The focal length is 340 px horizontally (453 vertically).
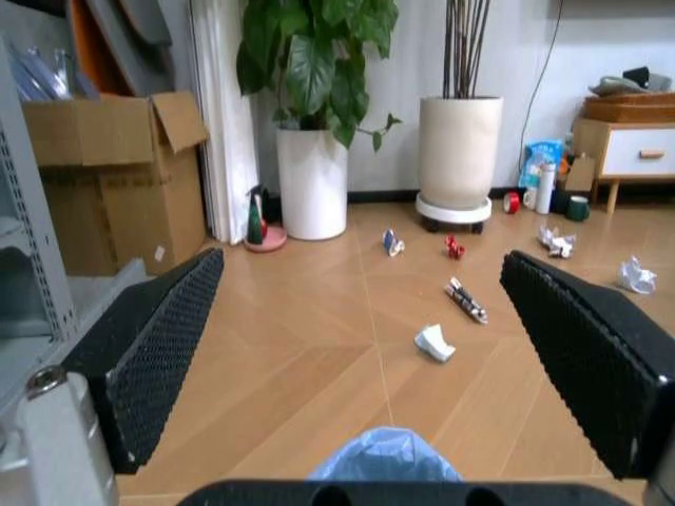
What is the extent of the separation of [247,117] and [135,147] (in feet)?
1.689

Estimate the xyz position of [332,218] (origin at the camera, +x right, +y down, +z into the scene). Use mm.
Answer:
(-8, -137, 1707)

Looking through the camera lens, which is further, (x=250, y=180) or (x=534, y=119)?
(x=534, y=119)

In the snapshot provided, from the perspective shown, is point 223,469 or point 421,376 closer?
point 223,469

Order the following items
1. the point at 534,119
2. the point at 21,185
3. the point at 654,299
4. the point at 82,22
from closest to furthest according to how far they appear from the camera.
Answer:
the point at 21,185 < the point at 654,299 < the point at 82,22 < the point at 534,119

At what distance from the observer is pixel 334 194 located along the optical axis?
1.681m

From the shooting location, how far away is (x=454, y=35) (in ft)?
5.478

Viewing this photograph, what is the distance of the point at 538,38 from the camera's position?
6.454 feet

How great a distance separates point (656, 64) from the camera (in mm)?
2026

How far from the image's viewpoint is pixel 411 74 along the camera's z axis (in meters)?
2.001

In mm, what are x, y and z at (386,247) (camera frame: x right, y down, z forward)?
(248, -28, 1616)

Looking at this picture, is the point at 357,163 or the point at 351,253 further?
the point at 357,163

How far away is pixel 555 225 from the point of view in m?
1.821

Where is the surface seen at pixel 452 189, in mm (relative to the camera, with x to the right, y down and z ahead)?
(578, -241, 1652)

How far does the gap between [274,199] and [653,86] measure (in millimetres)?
2134

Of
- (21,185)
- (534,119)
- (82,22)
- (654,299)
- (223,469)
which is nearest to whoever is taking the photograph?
(223,469)

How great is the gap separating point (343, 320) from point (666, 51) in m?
2.380

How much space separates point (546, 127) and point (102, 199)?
94.74 inches

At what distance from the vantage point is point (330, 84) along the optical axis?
1358 mm

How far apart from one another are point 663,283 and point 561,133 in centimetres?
103.4

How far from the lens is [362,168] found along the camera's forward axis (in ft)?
7.027

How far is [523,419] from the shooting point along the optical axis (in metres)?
0.818

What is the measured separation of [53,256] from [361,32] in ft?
3.862
